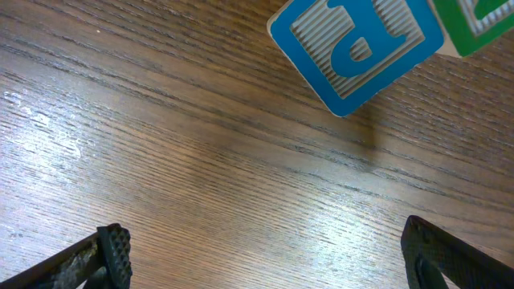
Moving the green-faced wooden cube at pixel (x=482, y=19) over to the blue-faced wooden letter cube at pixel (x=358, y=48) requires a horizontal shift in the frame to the left.
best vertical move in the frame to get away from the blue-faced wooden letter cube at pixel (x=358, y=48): down
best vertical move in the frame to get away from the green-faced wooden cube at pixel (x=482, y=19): down
